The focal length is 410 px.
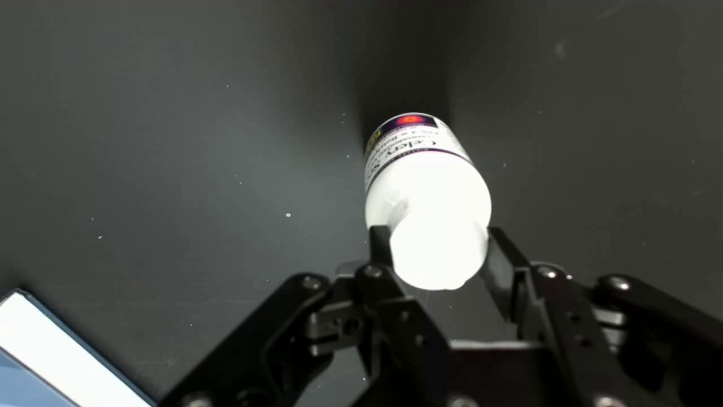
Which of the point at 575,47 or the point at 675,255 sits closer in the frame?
the point at 575,47

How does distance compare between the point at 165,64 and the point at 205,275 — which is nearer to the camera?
the point at 165,64

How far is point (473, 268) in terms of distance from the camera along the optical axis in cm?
15.8

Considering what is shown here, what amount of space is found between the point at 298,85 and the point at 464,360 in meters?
0.20

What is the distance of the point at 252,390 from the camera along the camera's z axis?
0.08 m

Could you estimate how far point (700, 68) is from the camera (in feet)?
0.84

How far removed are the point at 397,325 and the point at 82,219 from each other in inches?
9.90

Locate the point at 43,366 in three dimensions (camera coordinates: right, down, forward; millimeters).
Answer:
(-200, 101, 260)

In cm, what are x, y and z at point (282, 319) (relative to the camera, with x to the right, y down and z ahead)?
(-2.0, 2.8, 10.1)

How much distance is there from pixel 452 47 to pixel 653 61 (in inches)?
4.96

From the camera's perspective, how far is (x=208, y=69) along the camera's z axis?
23.5cm

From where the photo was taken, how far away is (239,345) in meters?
0.09

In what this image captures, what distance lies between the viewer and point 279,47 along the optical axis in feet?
0.77

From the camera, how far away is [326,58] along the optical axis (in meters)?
0.24

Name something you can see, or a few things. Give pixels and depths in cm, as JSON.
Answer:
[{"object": "dark-and-red label", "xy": [410, 127], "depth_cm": 20.6}, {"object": "book", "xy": [54, 356], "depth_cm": 26.9}]

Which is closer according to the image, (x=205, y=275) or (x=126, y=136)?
(x=126, y=136)

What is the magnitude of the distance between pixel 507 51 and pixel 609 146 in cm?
9.7

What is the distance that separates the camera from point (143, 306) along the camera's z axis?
290mm
